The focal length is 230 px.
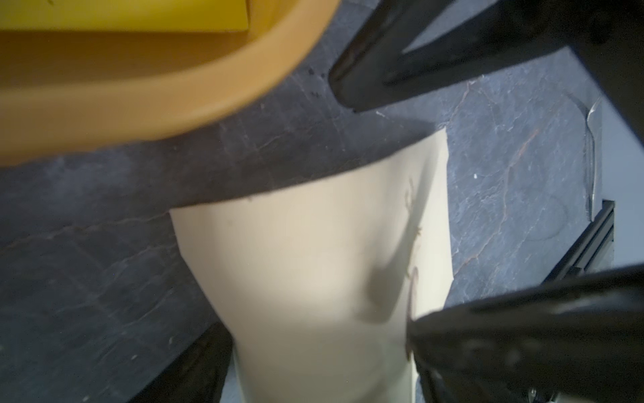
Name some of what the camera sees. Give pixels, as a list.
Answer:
- beige envelope [314,244]

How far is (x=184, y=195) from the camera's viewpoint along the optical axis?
8.7 centimetres

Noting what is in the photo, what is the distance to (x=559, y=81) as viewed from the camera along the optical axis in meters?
0.258

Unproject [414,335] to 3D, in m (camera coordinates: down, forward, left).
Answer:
(0.045, 0.082, -0.034)

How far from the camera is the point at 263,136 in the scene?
10.0 cm

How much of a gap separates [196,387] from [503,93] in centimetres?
27.9

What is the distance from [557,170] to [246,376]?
0.382 meters

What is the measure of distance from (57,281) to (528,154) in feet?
1.139

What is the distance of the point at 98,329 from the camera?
77 mm

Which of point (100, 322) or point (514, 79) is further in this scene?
point (514, 79)

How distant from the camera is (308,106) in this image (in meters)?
0.110

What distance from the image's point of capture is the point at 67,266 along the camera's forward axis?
0.238 feet

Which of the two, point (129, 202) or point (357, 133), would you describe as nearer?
point (129, 202)

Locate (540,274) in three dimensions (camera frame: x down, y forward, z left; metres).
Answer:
(0.080, 0.270, -0.266)

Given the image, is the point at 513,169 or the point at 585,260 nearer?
the point at 513,169

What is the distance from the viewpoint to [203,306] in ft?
0.304

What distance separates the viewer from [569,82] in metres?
0.272
